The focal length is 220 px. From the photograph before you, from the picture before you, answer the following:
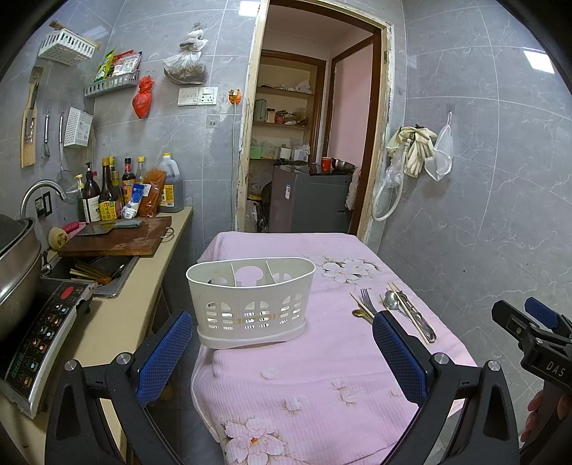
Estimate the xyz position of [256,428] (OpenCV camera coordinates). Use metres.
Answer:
(-0.030, 0.214, 0.199)

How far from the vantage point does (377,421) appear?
199 millimetres

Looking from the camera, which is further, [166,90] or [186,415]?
[186,415]

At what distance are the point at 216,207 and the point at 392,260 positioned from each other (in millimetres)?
990

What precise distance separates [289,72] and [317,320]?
2.449 metres

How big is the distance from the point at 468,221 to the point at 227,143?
1.073m

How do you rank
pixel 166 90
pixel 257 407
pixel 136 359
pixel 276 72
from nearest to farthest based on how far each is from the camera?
1. pixel 136 359
2. pixel 257 407
3. pixel 166 90
4. pixel 276 72

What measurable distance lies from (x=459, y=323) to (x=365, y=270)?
591 millimetres

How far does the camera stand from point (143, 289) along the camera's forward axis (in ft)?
1.309

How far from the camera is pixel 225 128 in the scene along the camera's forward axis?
0.819 m

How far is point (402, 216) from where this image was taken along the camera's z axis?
1.061m

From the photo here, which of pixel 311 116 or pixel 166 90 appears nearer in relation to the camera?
pixel 166 90

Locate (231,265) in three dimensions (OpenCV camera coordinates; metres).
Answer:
(-0.078, 0.024, 0.333)

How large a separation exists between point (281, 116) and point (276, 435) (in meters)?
2.391

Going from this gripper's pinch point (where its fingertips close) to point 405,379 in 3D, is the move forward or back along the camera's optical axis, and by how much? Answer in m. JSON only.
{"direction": "back", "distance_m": 0.064}

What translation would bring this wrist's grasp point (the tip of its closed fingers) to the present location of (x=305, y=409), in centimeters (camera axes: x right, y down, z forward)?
(2.9, 16.6, 9.3)

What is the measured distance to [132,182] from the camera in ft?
2.482

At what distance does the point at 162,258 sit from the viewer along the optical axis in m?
0.518

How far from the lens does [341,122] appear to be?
5.490 ft

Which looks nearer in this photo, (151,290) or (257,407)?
(257,407)

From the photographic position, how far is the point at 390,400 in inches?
8.90

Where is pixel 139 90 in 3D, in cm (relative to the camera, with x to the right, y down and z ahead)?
(-58.6, -65.6, 58.2)

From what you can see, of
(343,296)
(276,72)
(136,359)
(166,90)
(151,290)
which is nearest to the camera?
(136,359)

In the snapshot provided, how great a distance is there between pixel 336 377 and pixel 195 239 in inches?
36.04

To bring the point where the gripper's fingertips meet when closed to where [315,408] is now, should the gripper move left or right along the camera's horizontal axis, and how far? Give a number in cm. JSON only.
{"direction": "right", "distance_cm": 4.2}

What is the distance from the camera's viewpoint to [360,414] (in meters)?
0.212

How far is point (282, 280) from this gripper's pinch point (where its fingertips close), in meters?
0.237
